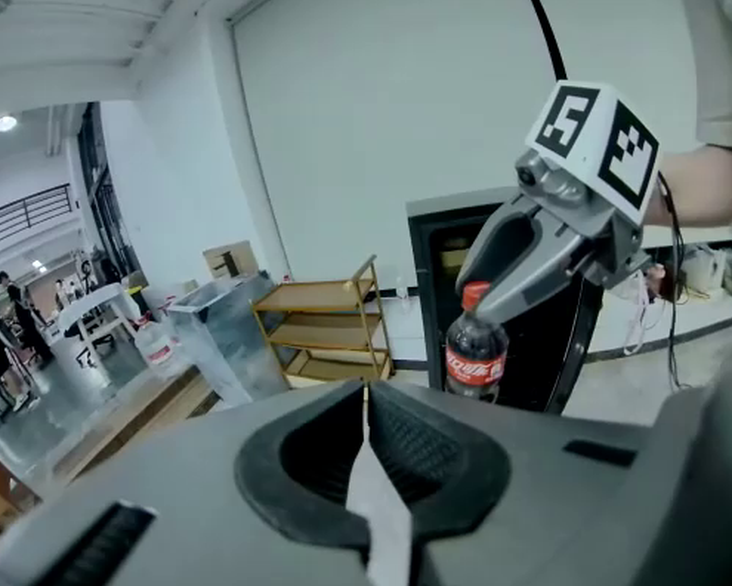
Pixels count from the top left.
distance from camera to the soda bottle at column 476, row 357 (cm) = 18.6
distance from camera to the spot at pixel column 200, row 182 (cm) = 123.2
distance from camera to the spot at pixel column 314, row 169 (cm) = 116.1
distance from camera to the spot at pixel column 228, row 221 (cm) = 130.6
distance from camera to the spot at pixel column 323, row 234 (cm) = 135.4
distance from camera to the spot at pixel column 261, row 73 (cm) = 92.1
